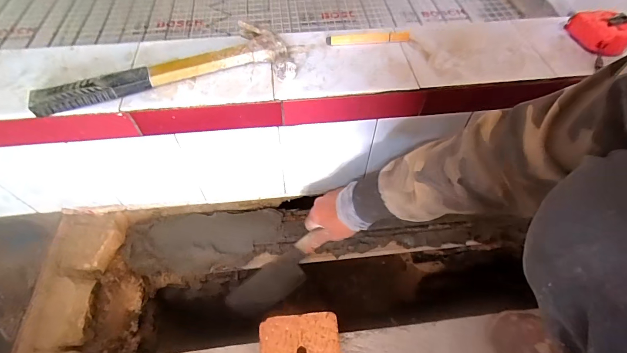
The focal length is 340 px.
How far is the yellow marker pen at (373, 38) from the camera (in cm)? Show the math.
Edges: (325, 40), (410, 35)
Actual span parallel to the image plane ≈ 12.9 cm
Span in pixels = √((410 - 325)² + (40 - 35)²) = 85 px
Distance = focal length · actual span / span in pixels = 340 · 12.9 / 85 = 51.6 cm
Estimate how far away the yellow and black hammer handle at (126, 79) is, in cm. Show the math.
Edges: (28, 106), (252, 56)
Actual span parallel to the image plane ≈ 30.3 cm
Span in pixels = √((252 - 28)² + (106 - 56)²) = 230 px
Distance = focal length · actual span / span in pixels = 340 · 30.3 / 230 = 44.8 cm
